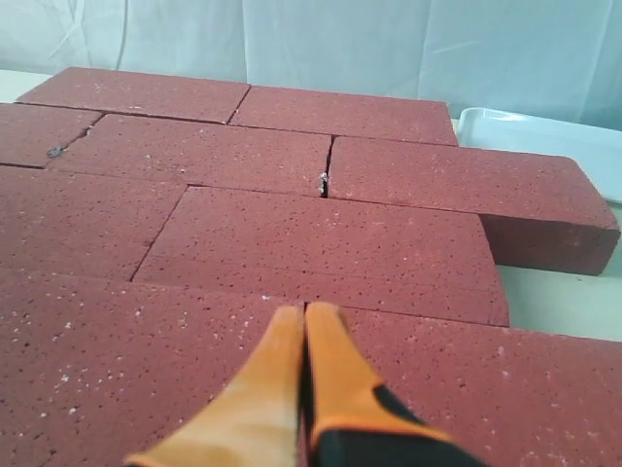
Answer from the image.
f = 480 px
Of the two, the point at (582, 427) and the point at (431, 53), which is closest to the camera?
The point at (582, 427)

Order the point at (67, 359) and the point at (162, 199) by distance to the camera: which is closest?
The point at (67, 359)

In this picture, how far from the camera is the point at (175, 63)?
721 millimetres

